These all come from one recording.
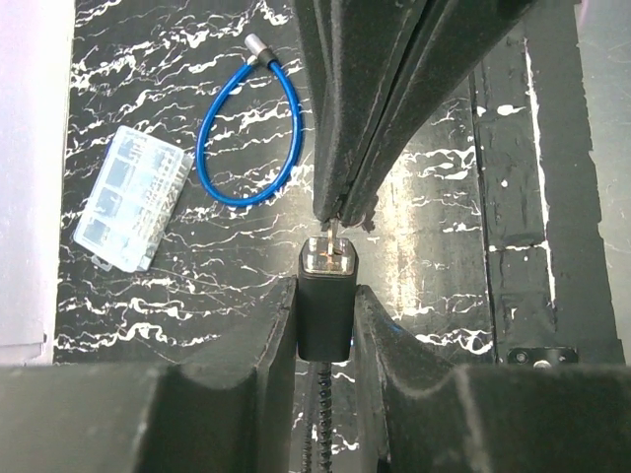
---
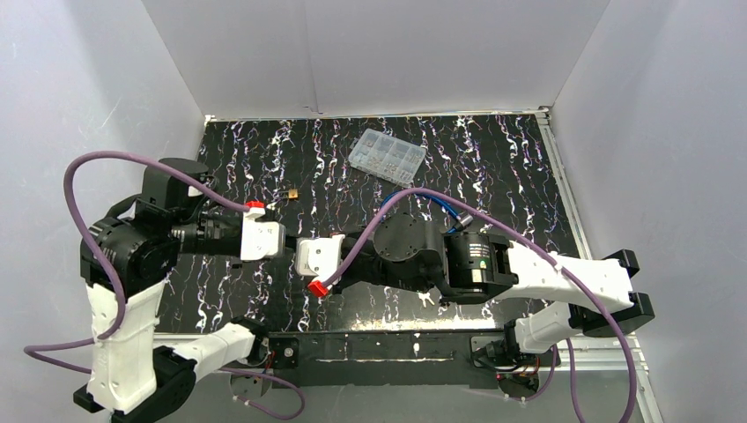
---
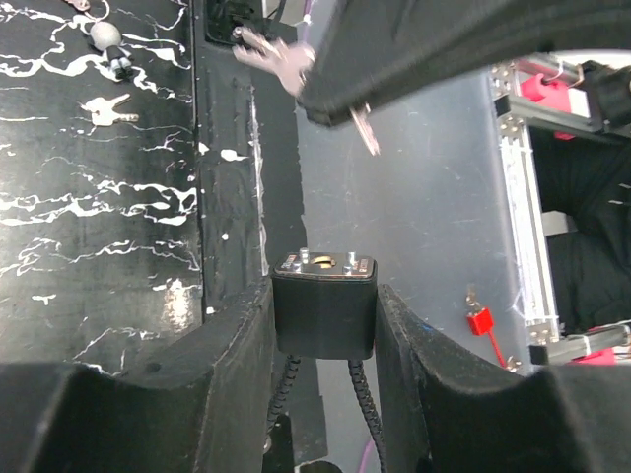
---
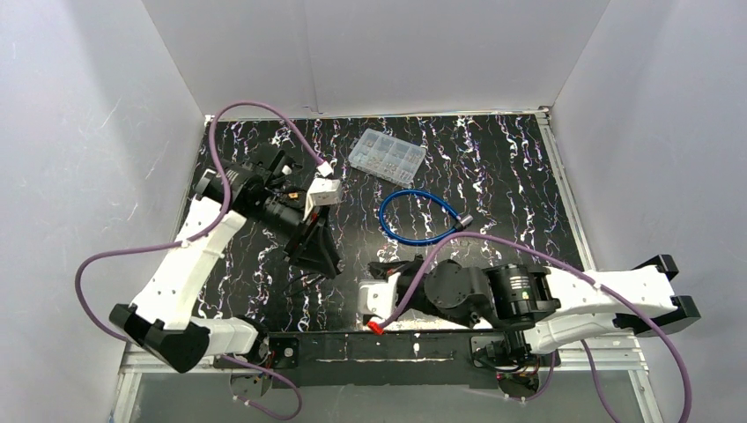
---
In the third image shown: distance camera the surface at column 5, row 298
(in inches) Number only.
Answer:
14
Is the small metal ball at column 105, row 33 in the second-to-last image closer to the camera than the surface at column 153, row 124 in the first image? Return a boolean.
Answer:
True
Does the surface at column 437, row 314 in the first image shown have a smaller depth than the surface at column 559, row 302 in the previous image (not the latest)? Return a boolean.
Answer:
True
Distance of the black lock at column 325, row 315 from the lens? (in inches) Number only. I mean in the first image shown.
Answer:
5
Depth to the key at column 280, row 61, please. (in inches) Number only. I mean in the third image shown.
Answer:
6
